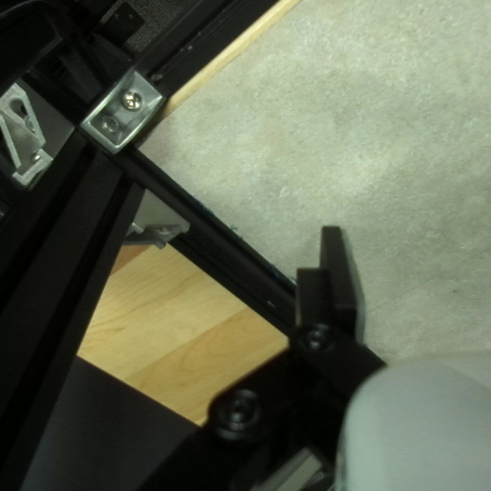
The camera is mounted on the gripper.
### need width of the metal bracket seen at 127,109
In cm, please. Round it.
2 cm

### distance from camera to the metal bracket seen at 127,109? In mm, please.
231 mm

